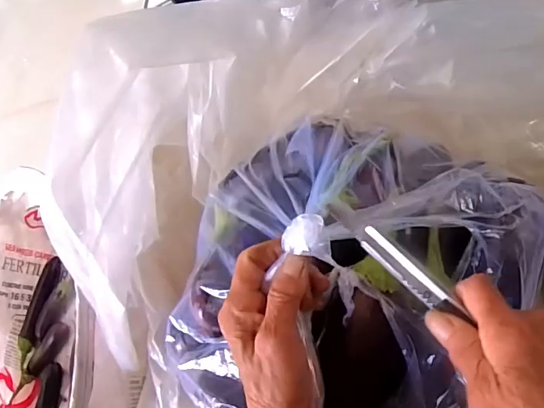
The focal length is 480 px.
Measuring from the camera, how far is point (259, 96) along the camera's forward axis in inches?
24.21

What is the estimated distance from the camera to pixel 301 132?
45.9 centimetres

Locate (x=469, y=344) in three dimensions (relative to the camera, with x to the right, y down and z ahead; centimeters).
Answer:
(10.7, 7.7, 23.9)

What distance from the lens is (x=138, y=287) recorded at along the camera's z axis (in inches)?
25.06

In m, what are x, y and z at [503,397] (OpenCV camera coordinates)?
(0.111, 0.096, 0.203)

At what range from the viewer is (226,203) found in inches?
20.17

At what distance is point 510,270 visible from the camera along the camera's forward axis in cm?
28.6

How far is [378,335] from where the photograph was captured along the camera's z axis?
0.327m

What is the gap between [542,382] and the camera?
19.5 centimetres

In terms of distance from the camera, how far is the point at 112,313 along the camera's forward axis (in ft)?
1.436

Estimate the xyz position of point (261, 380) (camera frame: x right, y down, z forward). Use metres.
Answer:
(-0.011, 0.112, 0.301)

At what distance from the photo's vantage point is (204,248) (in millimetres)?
534
